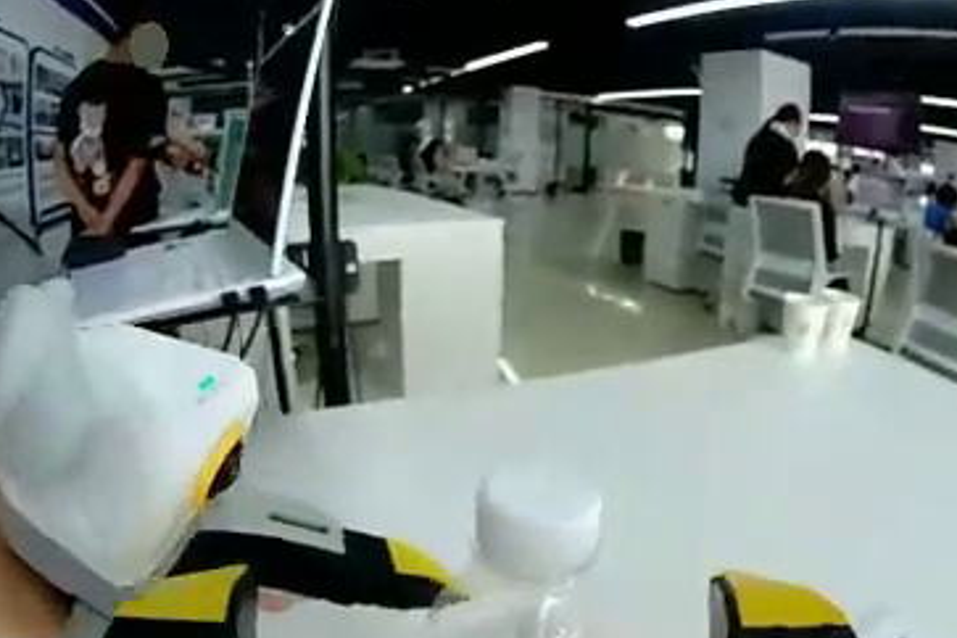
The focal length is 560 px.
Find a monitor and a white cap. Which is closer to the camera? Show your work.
Monitor: pixel (881, 122), depth ≈ 233.6 cm
White cap: pixel (536, 512), depth ≈ 12.9 cm
Comparison: 12.9 < 233.6
Closer: white cap
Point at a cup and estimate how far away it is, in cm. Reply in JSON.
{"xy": [805, 312], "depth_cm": 69.7}
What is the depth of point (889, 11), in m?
3.185
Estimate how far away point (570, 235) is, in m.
4.607
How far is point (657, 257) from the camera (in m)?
4.112
